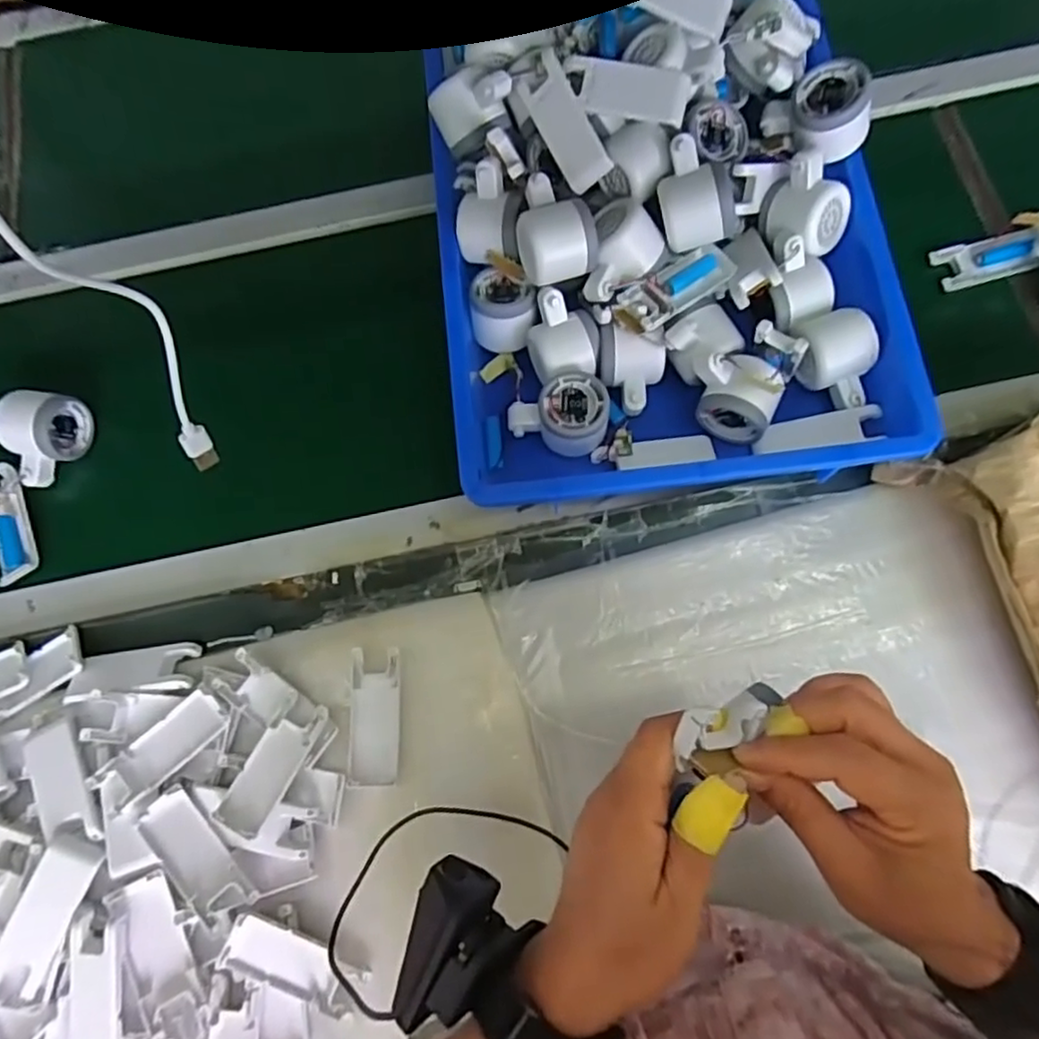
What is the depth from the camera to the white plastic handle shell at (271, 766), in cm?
50.1
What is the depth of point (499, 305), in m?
0.56
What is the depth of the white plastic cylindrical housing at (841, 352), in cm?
54.3
